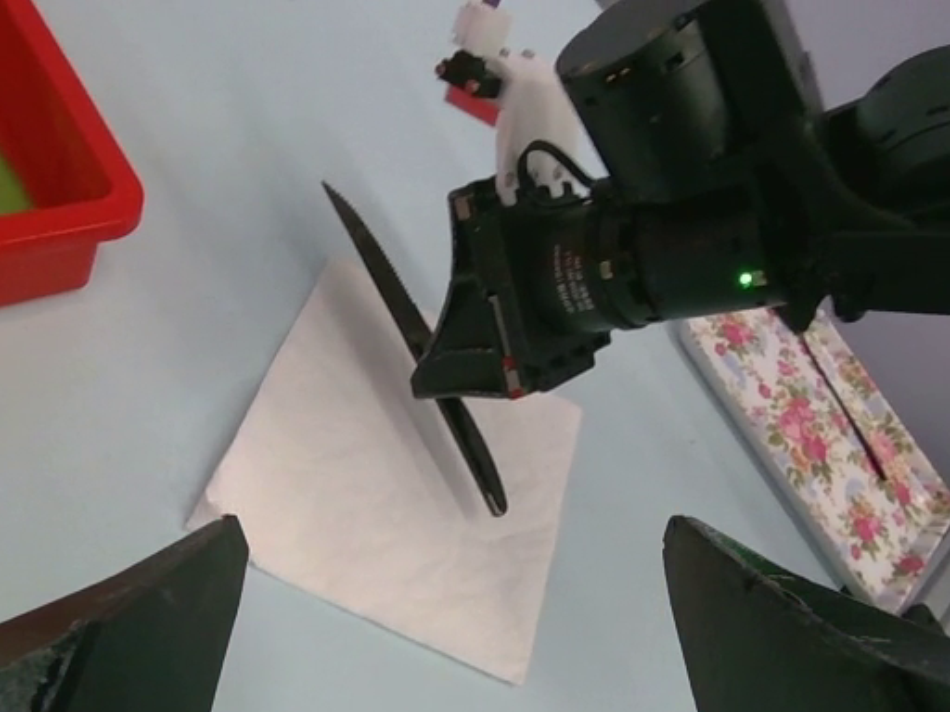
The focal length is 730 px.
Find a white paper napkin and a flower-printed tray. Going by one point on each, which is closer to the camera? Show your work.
White paper napkin: pixel (344, 479), depth ≈ 39.9 cm
Flower-printed tray: pixel (880, 525), depth ≈ 63.7 cm
Compare the depths: 39.9 < 63.7
Closer to the camera: white paper napkin
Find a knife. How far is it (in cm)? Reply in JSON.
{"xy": [409, 321], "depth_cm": 41.7}
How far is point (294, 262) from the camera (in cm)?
44.2
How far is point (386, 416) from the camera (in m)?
0.429
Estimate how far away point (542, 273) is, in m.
0.316
